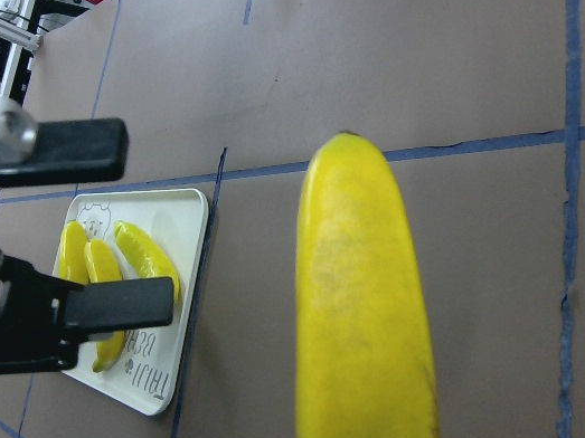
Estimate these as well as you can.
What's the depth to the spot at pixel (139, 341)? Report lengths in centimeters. That's 67.1 cm.
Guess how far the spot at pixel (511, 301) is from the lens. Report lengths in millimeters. 359 mm.
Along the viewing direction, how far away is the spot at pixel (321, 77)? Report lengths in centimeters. Close to 54.6 cm.
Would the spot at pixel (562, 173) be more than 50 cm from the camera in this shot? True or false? False.
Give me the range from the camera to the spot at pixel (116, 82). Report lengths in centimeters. Roughly 90.7 cm.
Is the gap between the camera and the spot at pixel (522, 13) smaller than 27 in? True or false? True.
